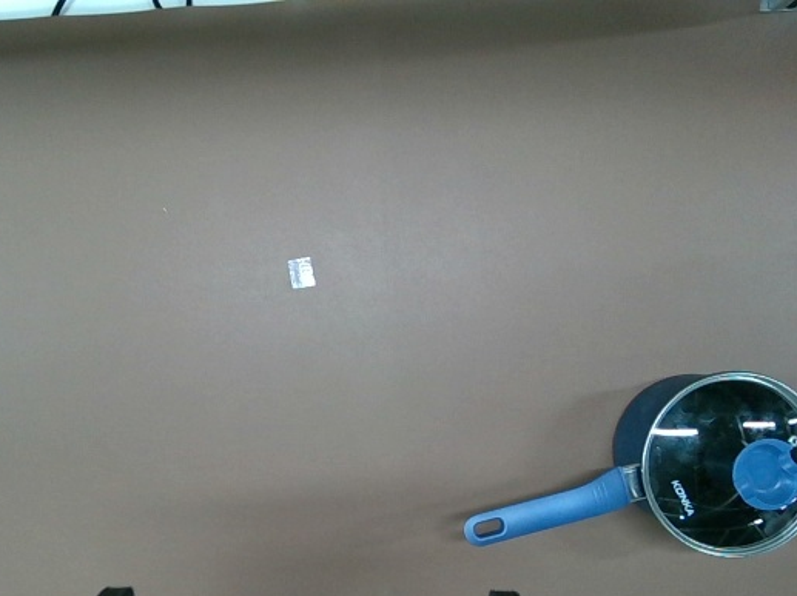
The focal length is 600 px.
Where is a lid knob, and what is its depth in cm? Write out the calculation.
Position in the image: (770, 481)
Edge pixels: (750, 445), (785, 505)
Size in pixels = √((785 − 750)² + (505 − 445)²) = 69 px
True size ≈ 6.1 cm
Distance from the camera = focal length × true size / size in pixels = 600 × 6.1 / 69 = 53.0 cm
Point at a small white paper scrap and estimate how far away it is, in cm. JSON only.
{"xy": [301, 268], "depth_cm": 62.7}
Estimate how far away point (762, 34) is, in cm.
60.4
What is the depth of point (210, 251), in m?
0.63
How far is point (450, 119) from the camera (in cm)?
61.6
